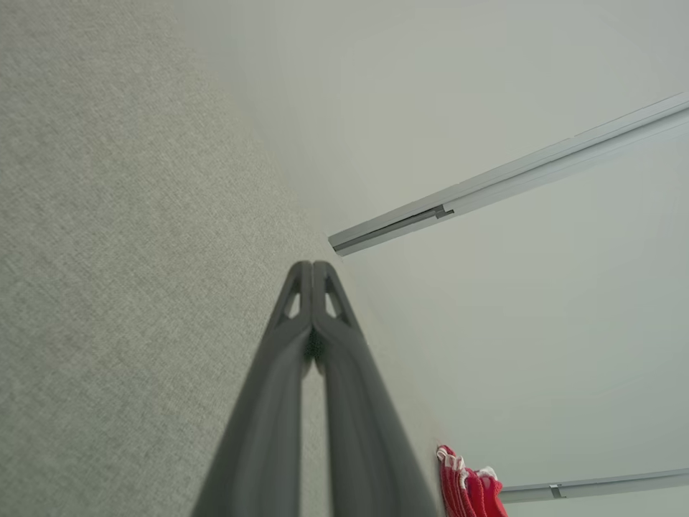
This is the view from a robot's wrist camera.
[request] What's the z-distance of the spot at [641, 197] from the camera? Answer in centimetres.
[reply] 66.3
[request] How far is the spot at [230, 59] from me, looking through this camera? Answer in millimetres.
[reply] 610
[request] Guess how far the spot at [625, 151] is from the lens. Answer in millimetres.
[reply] 622
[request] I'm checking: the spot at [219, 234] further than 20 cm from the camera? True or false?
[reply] True
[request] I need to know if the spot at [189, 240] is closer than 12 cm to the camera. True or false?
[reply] False
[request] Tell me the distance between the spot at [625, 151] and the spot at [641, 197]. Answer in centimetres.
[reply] 10.2
